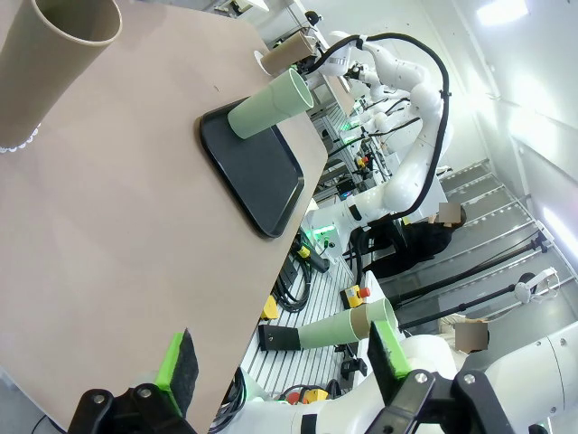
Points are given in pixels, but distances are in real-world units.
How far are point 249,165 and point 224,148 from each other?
0.076 m

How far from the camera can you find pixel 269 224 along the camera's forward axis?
0.621 meters

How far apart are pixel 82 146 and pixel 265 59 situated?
0.795m

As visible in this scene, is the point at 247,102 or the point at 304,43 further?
the point at 304,43

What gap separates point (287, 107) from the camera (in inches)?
22.26

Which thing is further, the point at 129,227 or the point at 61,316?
the point at 129,227

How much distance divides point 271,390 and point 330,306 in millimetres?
469

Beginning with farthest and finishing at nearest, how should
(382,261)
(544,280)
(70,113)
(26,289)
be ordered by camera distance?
(382,261) > (544,280) > (70,113) > (26,289)

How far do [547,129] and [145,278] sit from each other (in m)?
3.954

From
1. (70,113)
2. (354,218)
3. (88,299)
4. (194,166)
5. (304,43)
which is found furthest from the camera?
(354,218)

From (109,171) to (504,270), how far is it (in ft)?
12.936

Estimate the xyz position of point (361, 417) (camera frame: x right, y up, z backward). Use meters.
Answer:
(0.100, -0.266, -0.379)

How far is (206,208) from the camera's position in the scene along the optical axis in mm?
476

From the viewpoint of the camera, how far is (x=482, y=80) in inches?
149.03

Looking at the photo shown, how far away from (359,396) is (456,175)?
5.621 meters

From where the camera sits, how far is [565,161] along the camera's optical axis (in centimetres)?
251.8

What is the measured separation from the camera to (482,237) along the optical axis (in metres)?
3.856

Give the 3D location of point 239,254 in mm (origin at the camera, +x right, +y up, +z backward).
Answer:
(-75, -54, -506)

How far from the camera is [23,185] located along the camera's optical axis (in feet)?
0.772

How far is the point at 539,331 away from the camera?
236.3cm

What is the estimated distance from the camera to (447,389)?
0.302 ft

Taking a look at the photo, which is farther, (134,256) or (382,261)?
(382,261)

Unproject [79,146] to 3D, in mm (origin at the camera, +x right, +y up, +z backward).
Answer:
(-232, 82, -308)
